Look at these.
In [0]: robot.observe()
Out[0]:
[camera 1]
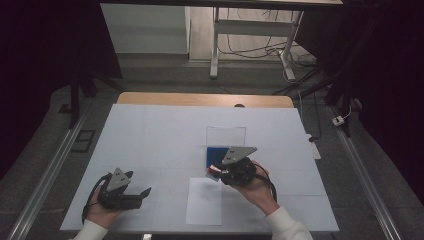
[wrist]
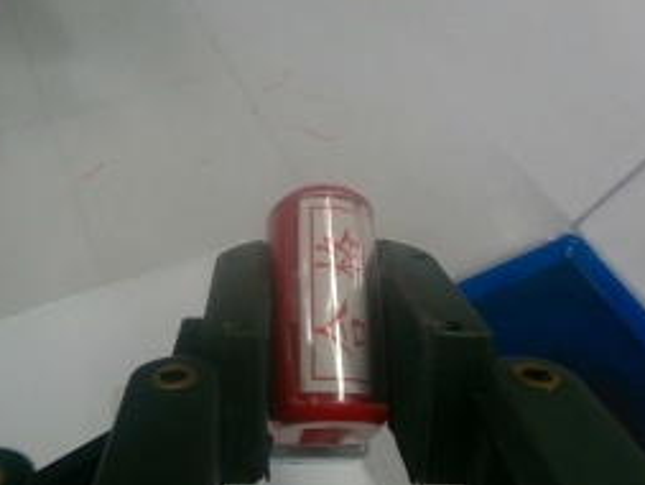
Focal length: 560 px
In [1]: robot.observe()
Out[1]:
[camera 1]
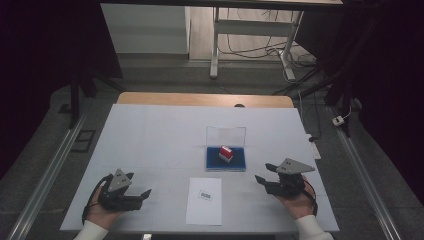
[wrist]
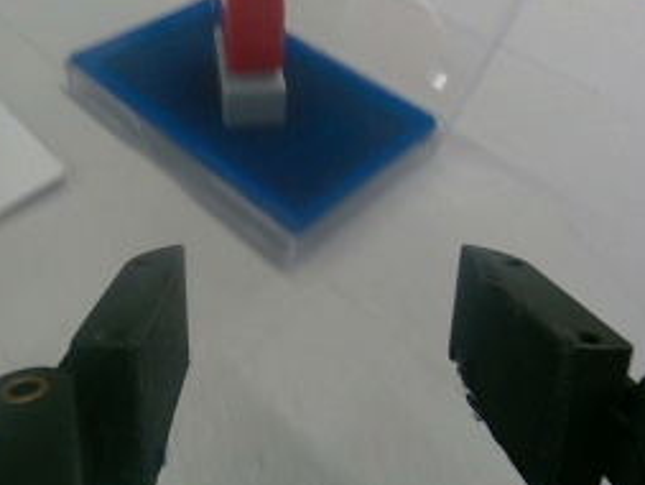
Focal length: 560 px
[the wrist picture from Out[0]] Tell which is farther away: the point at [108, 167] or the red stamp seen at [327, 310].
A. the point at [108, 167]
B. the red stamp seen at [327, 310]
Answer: A.
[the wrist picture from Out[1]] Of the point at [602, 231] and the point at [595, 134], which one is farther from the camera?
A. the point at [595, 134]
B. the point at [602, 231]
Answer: A.
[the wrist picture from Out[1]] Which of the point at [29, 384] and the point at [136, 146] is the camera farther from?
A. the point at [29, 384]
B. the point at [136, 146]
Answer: B.
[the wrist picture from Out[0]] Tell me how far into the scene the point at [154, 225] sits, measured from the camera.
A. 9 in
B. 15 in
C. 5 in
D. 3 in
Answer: A.
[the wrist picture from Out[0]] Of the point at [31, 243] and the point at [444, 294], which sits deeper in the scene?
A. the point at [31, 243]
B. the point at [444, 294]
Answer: A.
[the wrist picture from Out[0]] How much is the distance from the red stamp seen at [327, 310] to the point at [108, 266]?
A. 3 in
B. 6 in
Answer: B.
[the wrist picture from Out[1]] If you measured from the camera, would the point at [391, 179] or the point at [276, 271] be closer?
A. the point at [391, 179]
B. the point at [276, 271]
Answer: B.
